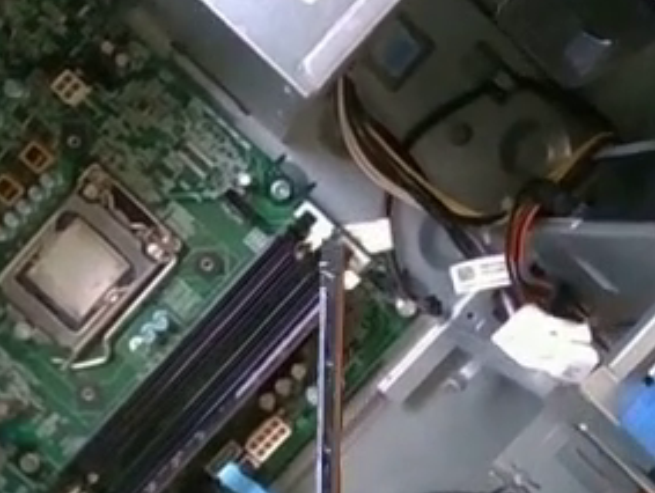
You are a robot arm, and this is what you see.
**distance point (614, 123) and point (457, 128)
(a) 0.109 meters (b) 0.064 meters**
(b) 0.064 meters

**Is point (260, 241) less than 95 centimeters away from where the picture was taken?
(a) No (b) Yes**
(b) Yes

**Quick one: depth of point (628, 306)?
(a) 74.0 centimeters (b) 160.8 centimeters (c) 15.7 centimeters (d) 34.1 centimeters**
(d) 34.1 centimeters

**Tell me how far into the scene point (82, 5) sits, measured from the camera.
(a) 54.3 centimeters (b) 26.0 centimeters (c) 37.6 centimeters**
(c) 37.6 centimeters

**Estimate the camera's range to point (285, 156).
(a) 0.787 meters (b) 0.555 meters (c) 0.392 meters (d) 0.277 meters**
(c) 0.392 meters

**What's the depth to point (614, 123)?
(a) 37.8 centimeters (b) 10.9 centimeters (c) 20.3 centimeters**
(a) 37.8 centimeters

